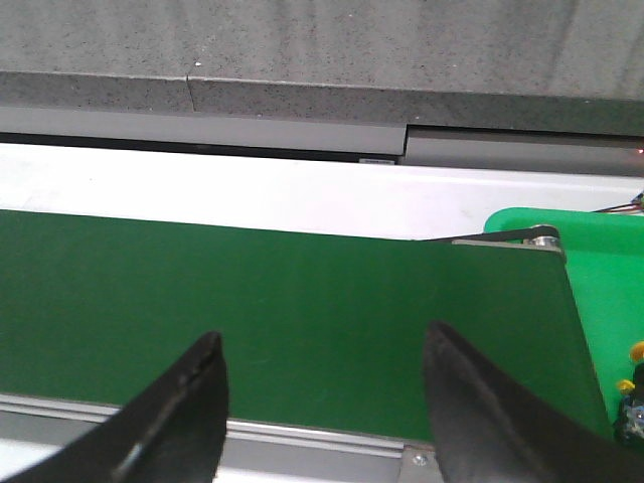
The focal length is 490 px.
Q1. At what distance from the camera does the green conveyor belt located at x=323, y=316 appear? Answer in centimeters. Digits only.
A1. 32.1

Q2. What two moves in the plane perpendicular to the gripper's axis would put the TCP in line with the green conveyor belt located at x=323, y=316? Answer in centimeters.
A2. 0.1 left, 9.4 down

